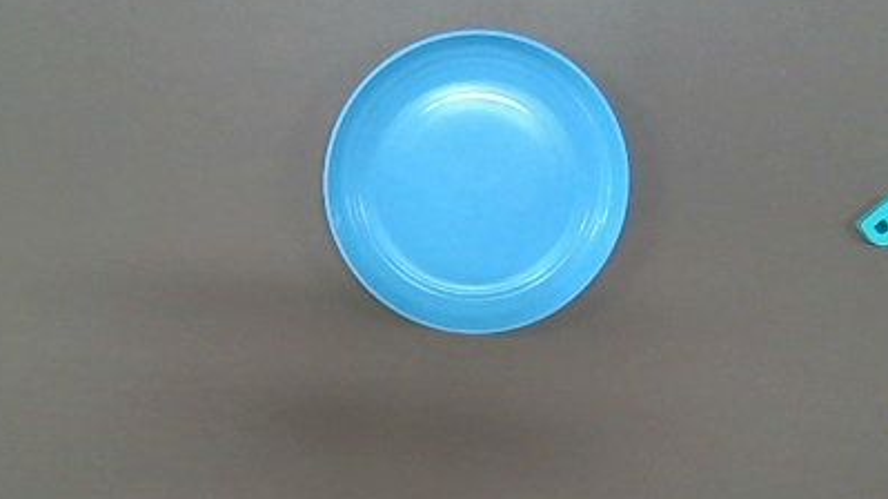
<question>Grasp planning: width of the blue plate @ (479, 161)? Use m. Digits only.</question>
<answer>0.196</answer>
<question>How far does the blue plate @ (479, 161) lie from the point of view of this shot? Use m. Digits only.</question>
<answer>0.573</answer>
